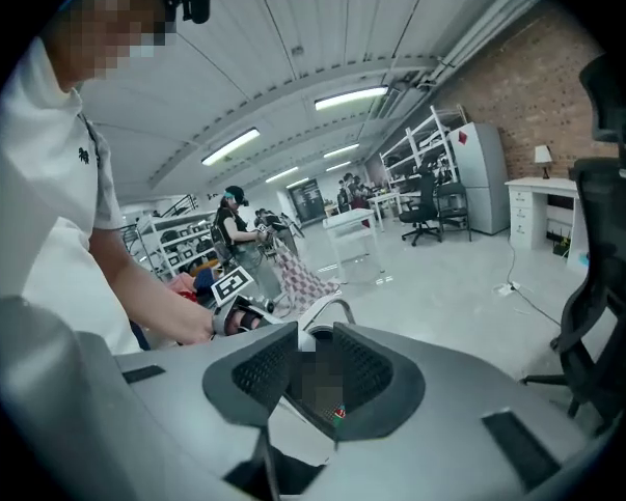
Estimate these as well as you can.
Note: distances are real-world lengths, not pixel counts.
distance from the spot at (443, 206) to the spot at (387, 131) is roughly 317 centimeters
Going straight from the spot at (198, 281) to the spot at (342, 288) covers 192 centimeters.
The spot at (387, 131) appears at a camera distance of 396 centimeters.
The range from the camera to the spot at (447, 222) is 225 centimeters.
distance from the spot at (248, 237) to the spot at (447, 222) is roughly 314 centimeters
Between the spot at (404, 298) and the spot at (342, 288), the greater distance from the camera belongs to the spot at (342, 288).
The photo places the spot at (443, 206) at a depth of 268 centimeters.
Comparing the spot at (248, 237) with the spot at (198, 281), the nearer to the camera is the spot at (248, 237).
